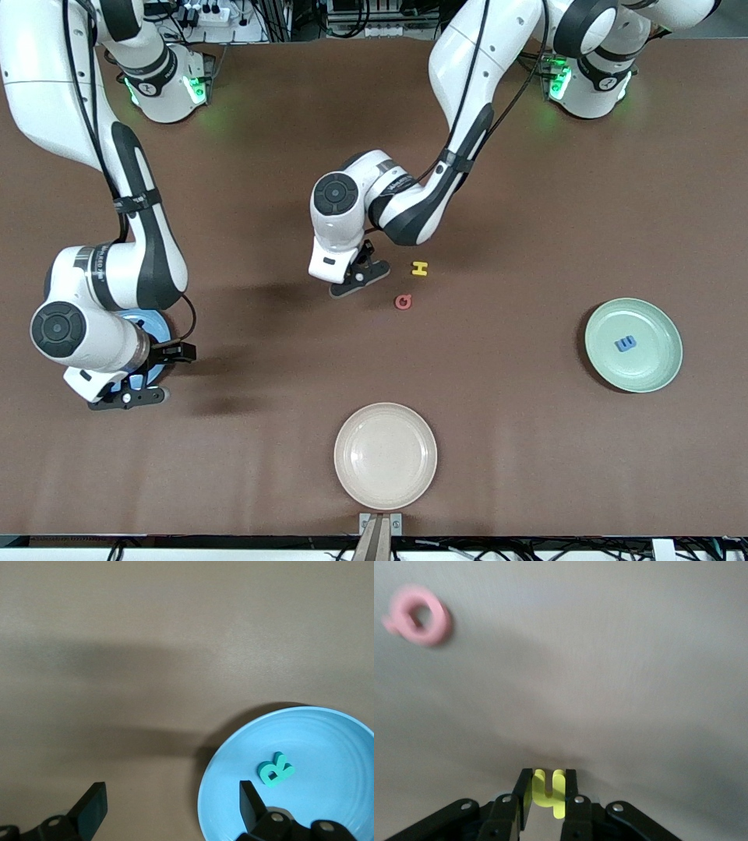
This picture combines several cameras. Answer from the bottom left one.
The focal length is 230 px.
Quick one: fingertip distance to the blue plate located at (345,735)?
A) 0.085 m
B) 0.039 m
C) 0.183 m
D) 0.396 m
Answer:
C
